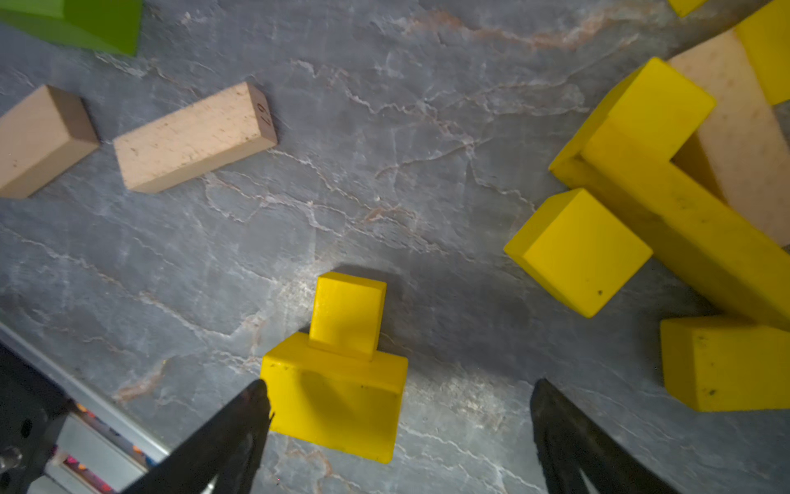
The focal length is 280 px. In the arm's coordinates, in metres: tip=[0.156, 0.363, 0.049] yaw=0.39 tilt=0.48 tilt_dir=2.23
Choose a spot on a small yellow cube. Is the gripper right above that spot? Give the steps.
Small yellow cube: pixel (347, 315)
Going straight down, the gripper lands at: (404, 374)
Offset right in the picture ≈ -0.025 m
Offset up in the picture ≈ 0.021 m
Picture right, in the arm's axes = (cos(yaw), sin(yaw)) = (cos(0.39), sin(0.39)) = (0.925, 0.380)
Picture up, in the arm's axes = (-sin(yaw), cos(yaw)) = (-0.380, 0.925)
Move = offset right × picture right + offset up × picture up = -0.025 × (0.925, 0.380) + 0.021 × (-0.380, 0.925) = (-0.031, 0.010) m
Target = tip + move = (0.156, 0.363) + (-0.031, 0.010) = (0.125, 0.373) m
Length of the move = √((-0.031)² + 0.010²) = 0.033 m
Lined up (within 0.02 m)? 0.033 ≥ 0.02, so no
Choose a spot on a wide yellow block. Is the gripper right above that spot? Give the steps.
Wide yellow block: pixel (334, 402)
Going straight down, the gripper lands at: (404, 374)
Offset right in the picture ≈ -0.026 m
Offset up in the picture ≈ -0.009 m
Picture right, in the arm's axes = (cos(yaw), sin(yaw)) = (cos(0.39), sin(0.39)) = (0.925, 0.380)
Picture up, in the arm's axes = (-sin(yaw), cos(yaw)) = (-0.380, 0.925)
Move = offset right × picture right + offset up × picture up = -0.026 × (0.925, 0.380) + (-0.009) × (-0.380, 0.925) = (-0.021, -0.018) m
Target = tip + move = (0.156, 0.363) + (-0.021, -0.018) = (0.135, 0.345) m
Length of the move = √((-0.021)² + (-0.018)²) = 0.028 m
Lined up (within 0.02 m)? 0.028 ≥ 0.02, so no
